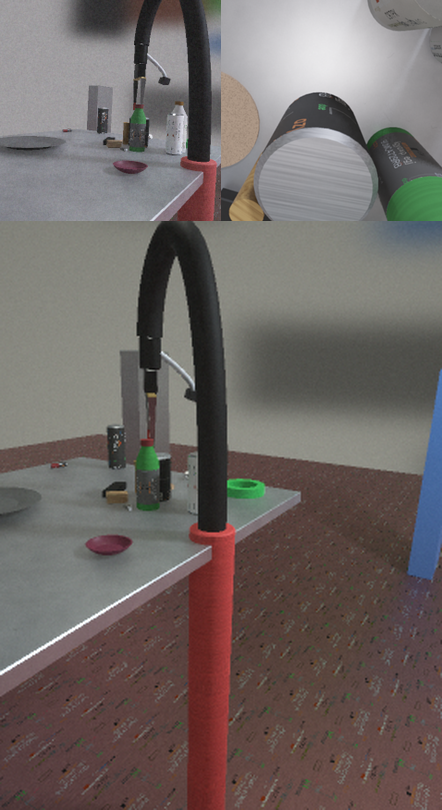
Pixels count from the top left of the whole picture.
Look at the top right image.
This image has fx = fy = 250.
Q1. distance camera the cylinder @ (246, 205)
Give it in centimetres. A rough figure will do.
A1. 17 cm

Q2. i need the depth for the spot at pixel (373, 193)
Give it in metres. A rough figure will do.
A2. 0.15 m

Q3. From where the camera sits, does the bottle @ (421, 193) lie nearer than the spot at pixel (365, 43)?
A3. yes

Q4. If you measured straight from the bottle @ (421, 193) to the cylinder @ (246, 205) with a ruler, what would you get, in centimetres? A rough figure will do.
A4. 12 cm

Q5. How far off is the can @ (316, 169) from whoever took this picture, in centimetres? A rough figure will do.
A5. 14 cm

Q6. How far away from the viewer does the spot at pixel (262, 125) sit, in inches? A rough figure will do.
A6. 10 in

